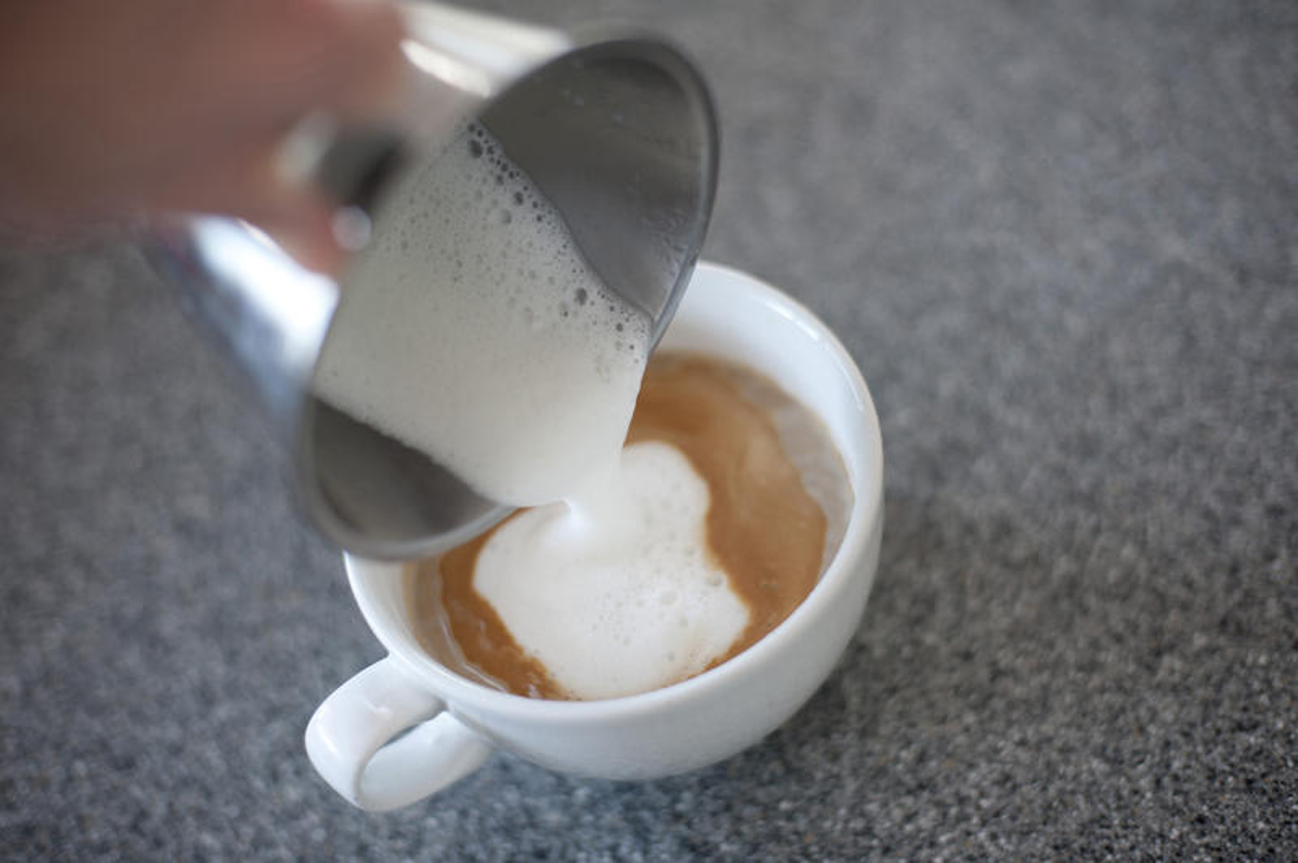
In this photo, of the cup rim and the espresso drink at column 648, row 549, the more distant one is the espresso drink.
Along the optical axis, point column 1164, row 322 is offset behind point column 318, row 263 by 12.5 cm.
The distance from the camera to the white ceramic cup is 29.1 cm.
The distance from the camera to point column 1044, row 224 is 40.7 cm.
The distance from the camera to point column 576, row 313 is 33.2 cm.
